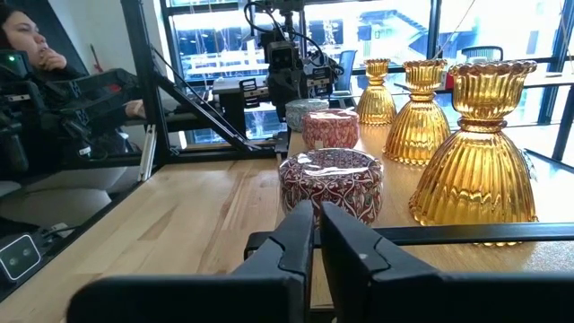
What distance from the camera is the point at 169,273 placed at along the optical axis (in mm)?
367

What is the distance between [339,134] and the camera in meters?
0.30

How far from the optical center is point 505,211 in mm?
160

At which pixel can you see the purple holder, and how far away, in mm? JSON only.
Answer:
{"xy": [331, 183], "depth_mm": 150}

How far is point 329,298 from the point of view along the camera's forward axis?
0.12m

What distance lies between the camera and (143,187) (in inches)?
25.06

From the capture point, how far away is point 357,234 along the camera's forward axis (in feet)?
0.25

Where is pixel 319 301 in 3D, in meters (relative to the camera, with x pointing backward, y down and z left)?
(-0.124, 0.059, -0.011)

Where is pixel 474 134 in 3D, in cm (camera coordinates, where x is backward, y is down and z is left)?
(-17.2, -1.7, -10.7)

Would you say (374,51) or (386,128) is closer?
(386,128)

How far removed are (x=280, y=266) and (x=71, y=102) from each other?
3.106 feet

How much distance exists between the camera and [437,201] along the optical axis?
17.7 centimetres

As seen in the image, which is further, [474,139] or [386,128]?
[386,128]

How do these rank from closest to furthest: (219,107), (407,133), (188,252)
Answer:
(407,133) → (188,252) → (219,107)

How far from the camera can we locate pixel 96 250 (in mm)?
423

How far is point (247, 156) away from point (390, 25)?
129.45 inches

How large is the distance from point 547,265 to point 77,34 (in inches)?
157.35

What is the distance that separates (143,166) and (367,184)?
2.185 ft
